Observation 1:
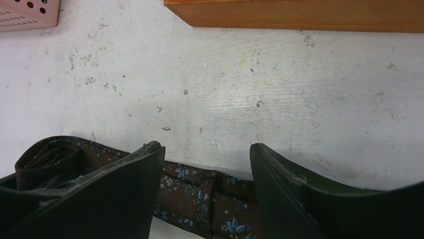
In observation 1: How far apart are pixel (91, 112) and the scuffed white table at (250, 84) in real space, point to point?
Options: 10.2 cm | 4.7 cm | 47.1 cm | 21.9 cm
21.9 cm
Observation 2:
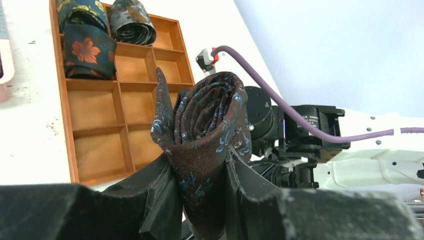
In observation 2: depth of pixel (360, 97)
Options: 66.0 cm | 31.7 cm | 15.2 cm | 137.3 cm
66.0 cm
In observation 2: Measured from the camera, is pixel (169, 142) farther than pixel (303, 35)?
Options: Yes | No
No
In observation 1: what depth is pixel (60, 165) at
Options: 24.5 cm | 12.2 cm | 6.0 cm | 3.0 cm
24.5 cm
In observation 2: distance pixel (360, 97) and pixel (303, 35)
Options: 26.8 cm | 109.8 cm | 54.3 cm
26.8 cm
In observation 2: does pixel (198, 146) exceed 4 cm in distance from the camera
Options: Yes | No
Yes
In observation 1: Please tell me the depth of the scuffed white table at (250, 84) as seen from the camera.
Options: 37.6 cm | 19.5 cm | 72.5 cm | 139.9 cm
19.5 cm
